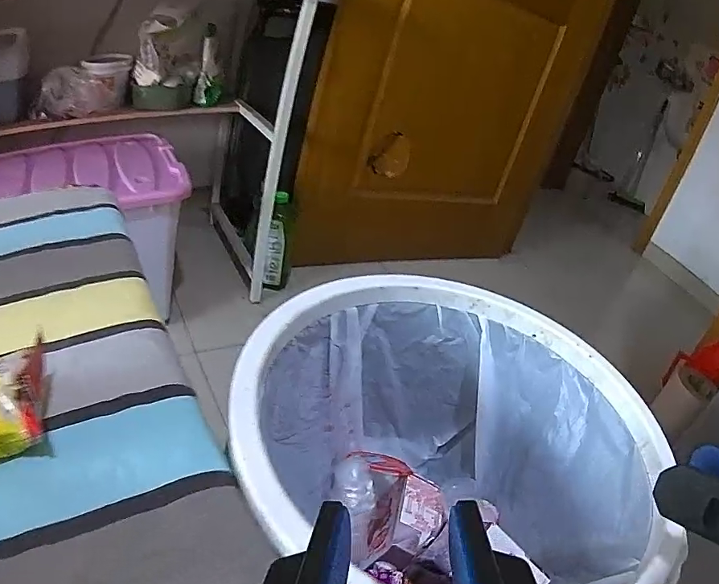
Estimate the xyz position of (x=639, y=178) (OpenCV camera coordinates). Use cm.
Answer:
(206.3, -94.5, 325.1)

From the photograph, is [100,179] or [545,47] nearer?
[100,179]

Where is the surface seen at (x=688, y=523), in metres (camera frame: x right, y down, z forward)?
(0.100, 0.066, 0.113)

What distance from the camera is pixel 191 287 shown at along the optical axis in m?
1.148

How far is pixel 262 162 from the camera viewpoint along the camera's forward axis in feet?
3.660

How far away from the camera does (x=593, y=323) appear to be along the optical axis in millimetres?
1503

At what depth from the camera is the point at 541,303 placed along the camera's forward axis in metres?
1.505

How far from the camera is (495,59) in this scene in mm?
1185

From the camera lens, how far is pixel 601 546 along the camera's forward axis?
229 mm

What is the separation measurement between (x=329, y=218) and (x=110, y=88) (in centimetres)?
64.2

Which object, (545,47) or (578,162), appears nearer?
(545,47)

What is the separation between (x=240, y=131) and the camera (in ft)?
3.951

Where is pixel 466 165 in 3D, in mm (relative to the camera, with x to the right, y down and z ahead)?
(294, -369, 1363)

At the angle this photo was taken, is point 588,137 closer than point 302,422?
No

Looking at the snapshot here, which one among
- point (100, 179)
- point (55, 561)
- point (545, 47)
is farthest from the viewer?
point (545, 47)

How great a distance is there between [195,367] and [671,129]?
11.793 ft

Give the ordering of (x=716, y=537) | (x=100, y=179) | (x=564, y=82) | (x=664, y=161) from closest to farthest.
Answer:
(x=716, y=537)
(x=100, y=179)
(x=564, y=82)
(x=664, y=161)

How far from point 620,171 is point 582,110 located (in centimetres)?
79.7

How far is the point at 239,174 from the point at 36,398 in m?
1.165

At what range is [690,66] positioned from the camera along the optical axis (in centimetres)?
275.4

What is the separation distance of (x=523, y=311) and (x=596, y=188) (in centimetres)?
310.3

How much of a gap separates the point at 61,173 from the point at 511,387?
0.900 metres

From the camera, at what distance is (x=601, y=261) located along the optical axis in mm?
2028
